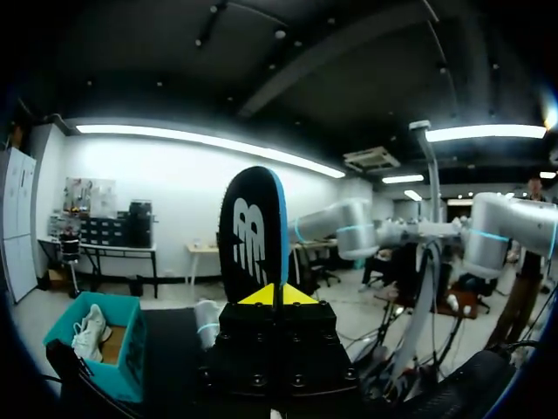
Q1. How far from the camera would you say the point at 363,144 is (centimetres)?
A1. Roughly 346.0 centimetres.

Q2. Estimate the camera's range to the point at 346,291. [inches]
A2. I'd estimate 115.4 inches.

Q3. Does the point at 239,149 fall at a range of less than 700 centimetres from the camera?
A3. Yes.

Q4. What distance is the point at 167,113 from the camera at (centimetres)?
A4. Estimated at 222.9 centimetres.

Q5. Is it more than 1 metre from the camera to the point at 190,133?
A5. Yes.

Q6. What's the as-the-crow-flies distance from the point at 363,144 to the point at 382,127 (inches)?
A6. About 23.6 inches.

